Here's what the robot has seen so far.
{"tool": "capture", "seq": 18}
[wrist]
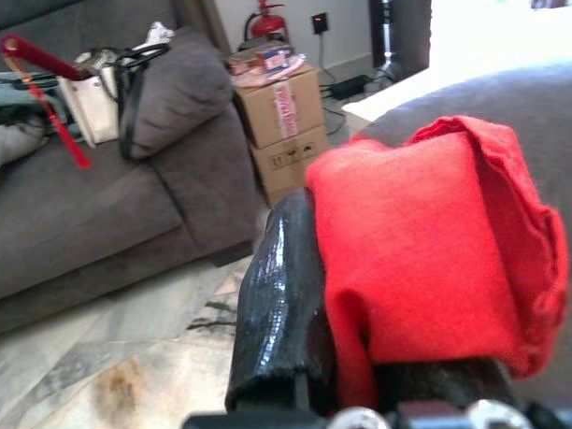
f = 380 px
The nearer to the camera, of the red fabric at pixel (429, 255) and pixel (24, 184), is the red fabric at pixel (429, 255).
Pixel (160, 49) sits 0.946 m from the camera.
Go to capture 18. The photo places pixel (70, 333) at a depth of 1.029 m.
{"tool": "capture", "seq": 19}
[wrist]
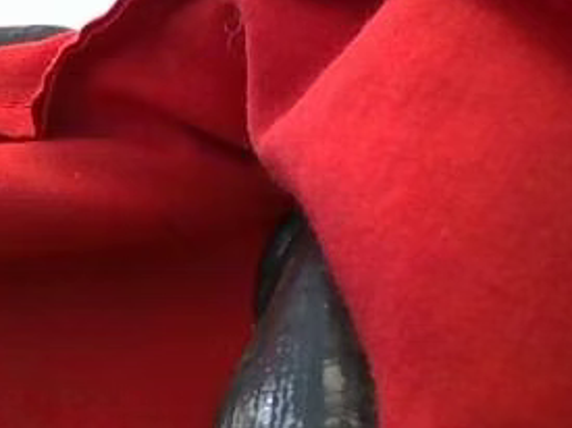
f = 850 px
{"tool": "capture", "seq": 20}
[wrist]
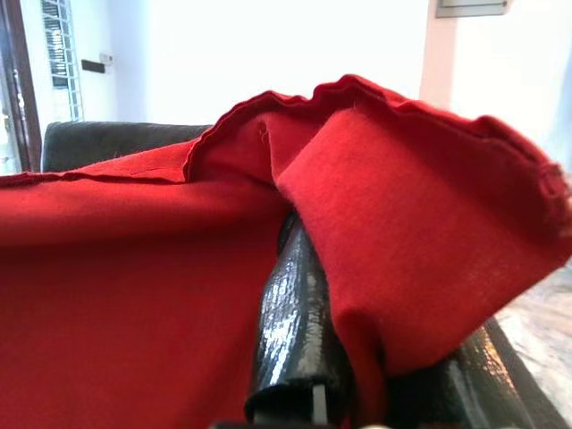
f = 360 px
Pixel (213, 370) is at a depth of 0.091 m.
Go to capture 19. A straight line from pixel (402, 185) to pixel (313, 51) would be 0.020 m long.
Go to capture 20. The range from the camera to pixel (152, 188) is 0.087 m.
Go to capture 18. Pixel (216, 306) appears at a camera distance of 0.985 m.
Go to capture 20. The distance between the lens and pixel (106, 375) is 0.097 m.
